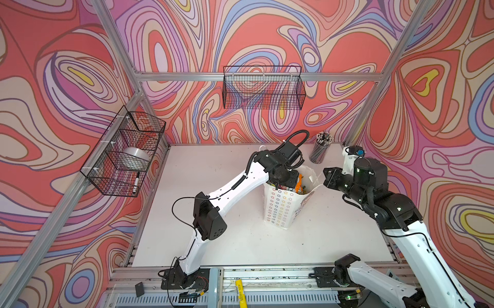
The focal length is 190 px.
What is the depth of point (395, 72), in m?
0.876
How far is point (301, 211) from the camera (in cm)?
93.1
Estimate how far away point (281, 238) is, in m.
0.858
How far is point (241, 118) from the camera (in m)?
1.143
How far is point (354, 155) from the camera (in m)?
0.563
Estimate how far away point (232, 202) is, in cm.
52.7
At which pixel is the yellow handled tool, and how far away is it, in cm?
(238, 282), 71.9 cm
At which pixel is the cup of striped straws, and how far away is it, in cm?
(324, 139), 101.6 cm
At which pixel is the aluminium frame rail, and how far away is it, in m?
(226, 76), 0.901 m
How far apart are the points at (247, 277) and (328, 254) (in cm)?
36.0
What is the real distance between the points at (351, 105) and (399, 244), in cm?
86.4
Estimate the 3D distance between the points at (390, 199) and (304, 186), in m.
0.447
